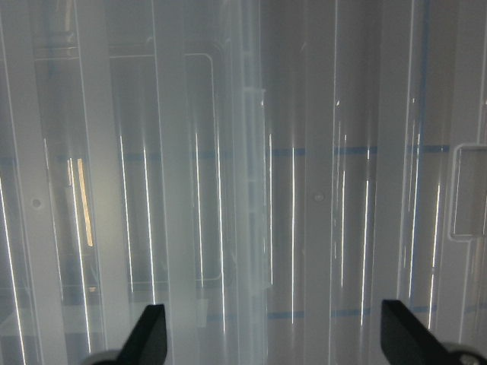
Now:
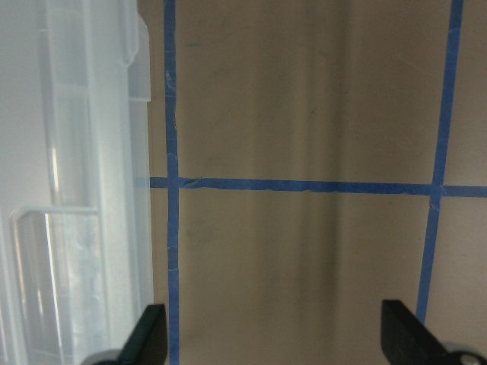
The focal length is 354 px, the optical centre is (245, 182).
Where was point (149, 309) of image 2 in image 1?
on the gripper
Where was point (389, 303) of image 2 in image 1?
on the gripper
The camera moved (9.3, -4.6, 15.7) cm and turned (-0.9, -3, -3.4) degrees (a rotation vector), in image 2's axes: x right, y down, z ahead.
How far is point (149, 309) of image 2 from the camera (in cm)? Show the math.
Match in image 1: it moves with the camera, so can't triangulate
Estimated depth ≈ 13.8 cm
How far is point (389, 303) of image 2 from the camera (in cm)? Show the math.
Match in image 1: it moves with the camera, so can't triangulate
Estimated depth ≈ 13.9 cm
